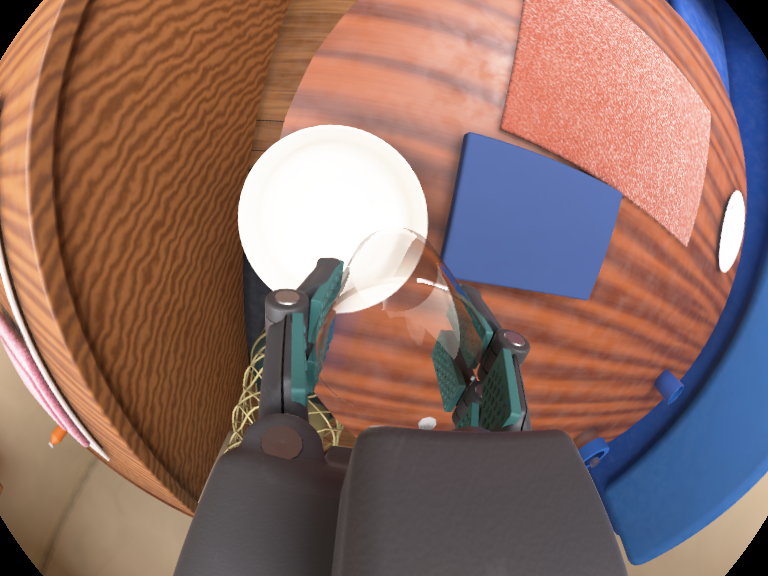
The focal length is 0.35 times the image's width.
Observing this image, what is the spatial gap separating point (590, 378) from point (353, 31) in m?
0.748

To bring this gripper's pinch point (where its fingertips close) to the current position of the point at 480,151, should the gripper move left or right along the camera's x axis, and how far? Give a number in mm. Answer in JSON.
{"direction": "right", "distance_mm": 104}

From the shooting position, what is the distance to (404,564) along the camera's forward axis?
0.52 inches

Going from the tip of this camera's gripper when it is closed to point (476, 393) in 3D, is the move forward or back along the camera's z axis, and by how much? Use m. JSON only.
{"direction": "back", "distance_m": 0.027}

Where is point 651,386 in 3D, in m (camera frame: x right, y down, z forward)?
(0.830, 0.306, 0.497)

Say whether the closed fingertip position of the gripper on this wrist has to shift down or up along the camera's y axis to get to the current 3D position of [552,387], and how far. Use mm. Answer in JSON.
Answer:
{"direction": "down", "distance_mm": 186}

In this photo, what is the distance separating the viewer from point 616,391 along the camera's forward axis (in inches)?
19.05

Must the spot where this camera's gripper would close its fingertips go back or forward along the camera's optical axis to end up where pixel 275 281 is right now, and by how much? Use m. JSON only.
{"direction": "forward", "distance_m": 0.173}

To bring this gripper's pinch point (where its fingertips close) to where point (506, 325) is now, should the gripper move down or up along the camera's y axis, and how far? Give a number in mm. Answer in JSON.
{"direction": "down", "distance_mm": 38}

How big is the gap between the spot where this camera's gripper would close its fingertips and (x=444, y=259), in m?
0.204

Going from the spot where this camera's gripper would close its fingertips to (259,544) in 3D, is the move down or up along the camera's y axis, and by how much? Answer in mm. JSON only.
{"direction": "down", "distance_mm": 16}

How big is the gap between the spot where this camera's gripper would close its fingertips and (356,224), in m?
0.211

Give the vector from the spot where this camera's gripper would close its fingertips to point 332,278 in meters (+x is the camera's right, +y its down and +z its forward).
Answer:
(-0.026, -0.024, -0.021)

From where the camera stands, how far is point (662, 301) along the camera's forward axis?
368mm

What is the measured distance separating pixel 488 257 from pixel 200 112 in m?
0.789

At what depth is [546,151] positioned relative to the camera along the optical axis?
0.899ft

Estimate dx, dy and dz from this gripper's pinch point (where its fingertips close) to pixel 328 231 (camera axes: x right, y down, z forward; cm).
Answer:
(-7.2, -9.0, 18.7)

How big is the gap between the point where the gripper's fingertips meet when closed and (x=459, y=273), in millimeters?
214

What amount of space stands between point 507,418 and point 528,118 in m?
0.340

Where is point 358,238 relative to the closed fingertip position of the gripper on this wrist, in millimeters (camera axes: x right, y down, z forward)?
(-35, -81, 191)
